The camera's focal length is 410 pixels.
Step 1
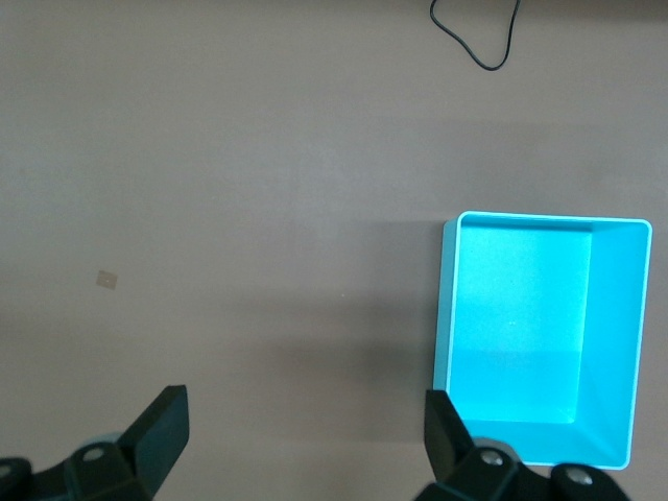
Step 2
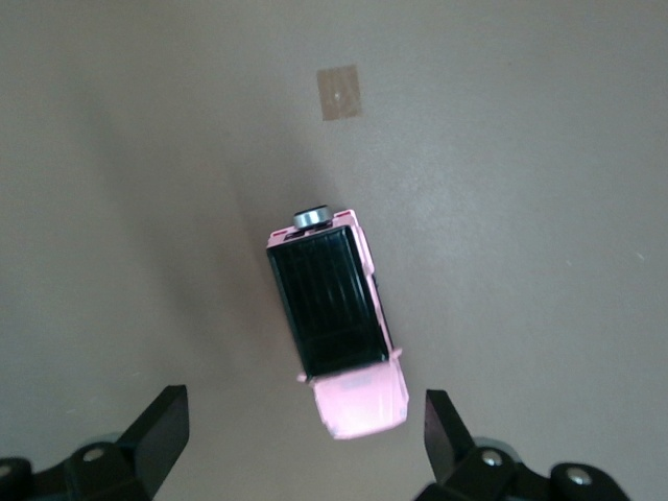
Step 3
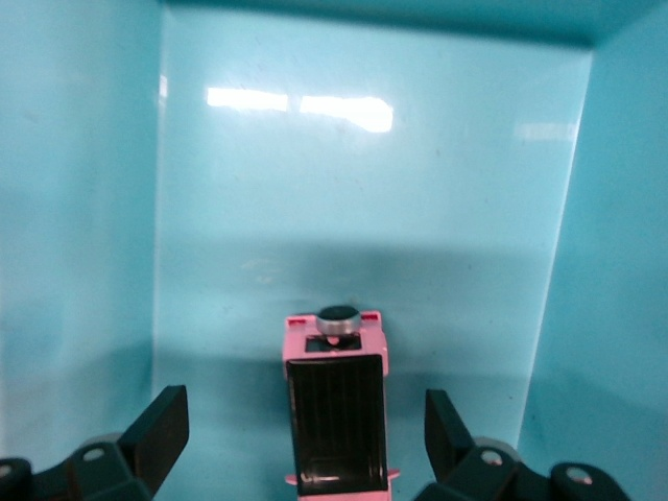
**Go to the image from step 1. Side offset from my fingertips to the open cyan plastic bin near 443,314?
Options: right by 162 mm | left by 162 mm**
right by 162 mm

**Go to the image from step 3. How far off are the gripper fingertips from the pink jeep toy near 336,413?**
24 mm

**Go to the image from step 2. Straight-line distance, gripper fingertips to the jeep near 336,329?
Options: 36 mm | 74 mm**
36 mm

